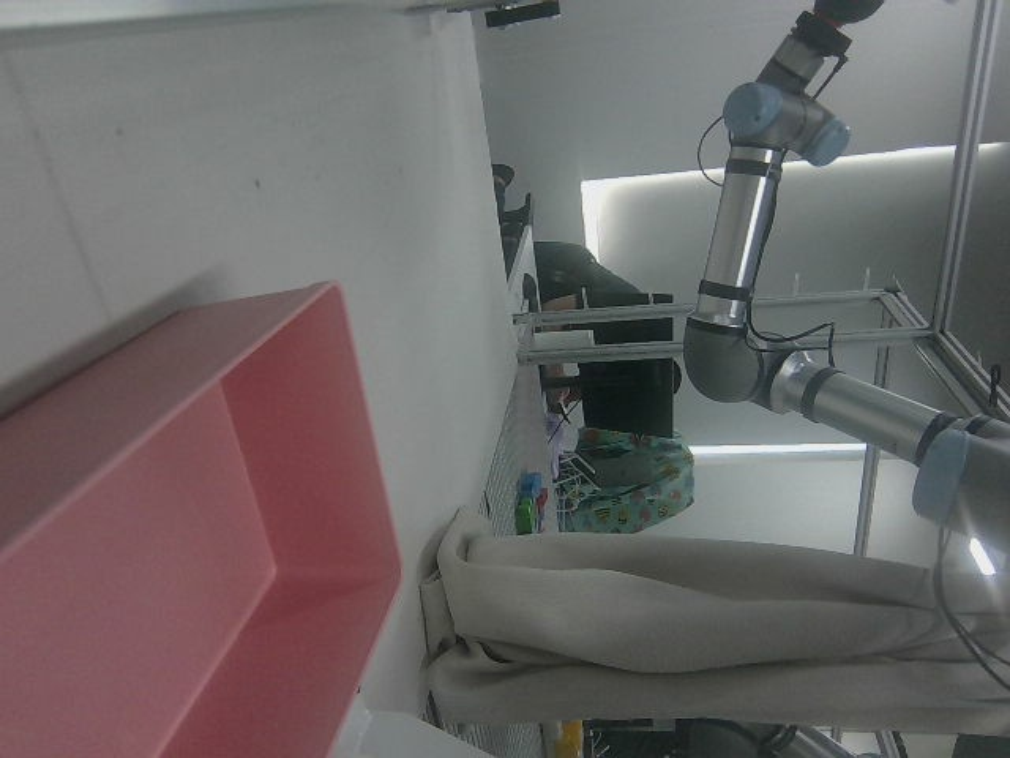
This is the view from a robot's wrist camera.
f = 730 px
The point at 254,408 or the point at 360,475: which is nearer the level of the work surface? the point at 254,408
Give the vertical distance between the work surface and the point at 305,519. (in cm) 3.7 centimetres
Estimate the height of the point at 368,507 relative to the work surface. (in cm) 8.7 centimetres
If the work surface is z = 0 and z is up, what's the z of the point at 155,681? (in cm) 0.0 centimetres
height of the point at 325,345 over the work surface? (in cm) 8.3 centimetres
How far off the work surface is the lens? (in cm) 28.7 centimetres
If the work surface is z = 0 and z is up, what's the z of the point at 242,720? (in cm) 4.1 centimetres
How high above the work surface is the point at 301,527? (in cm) 3.1 centimetres
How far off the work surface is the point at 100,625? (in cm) 0.0 centimetres
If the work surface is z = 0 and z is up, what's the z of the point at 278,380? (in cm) 4.4 centimetres
